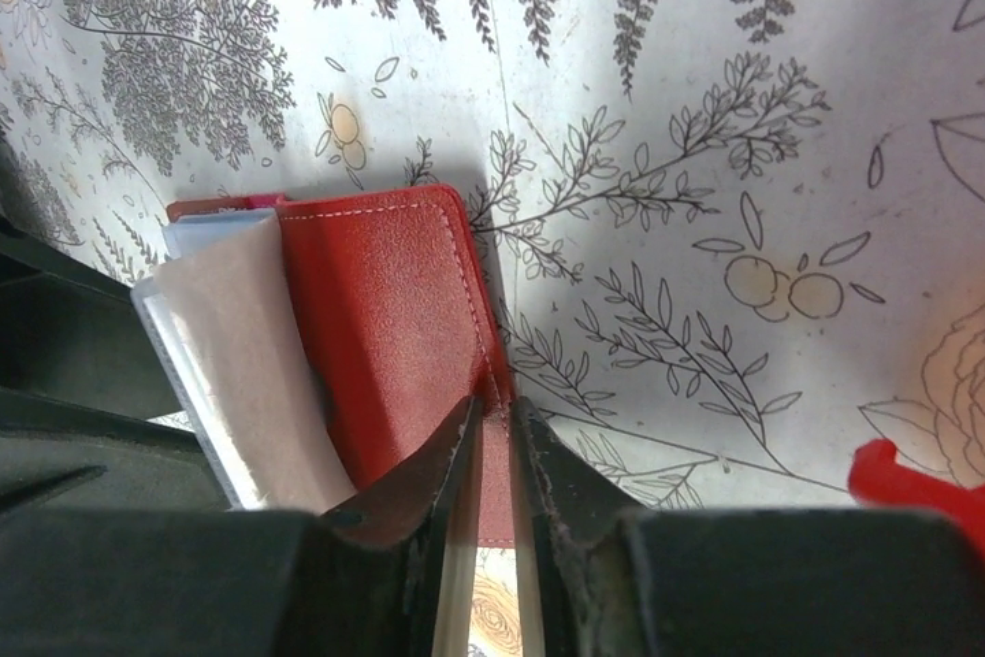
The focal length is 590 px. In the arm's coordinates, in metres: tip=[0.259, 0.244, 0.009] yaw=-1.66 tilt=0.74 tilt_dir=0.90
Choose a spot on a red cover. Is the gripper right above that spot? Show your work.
Red cover: at (389, 300)
Spot straight below the gripper: (500, 404)
Error right in the picture ≈ -0.030 m
Error up in the picture ≈ 0.023 m
Picture right, in the arm's axes = (cos(yaw), sin(yaw)) = (cos(-1.66), sin(-1.66)) = (-0.089, -0.996)
Picture up, in the arm's axes = (-sin(yaw), cos(yaw)) = (0.996, -0.089)
Move = error right · picture right + error up · picture up = -0.030 · (-0.089, -0.996) + 0.023 · (0.996, -0.089) = (0.026, 0.028) m
Goal = tip + move = (0.259, 0.244) + (0.026, 0.028) = (0.285, 0.272) m
Length of the move = √(0.026² + 0.028²) = 0.038 m
Lined up (within 0.02 m)? 0.038 ≥ 0.02, so no
